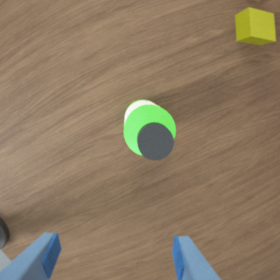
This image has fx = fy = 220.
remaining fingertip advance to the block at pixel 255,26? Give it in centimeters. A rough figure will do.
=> 21 centimeters.
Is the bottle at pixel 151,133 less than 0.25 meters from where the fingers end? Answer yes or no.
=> Yes.
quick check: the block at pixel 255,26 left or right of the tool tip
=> Right.
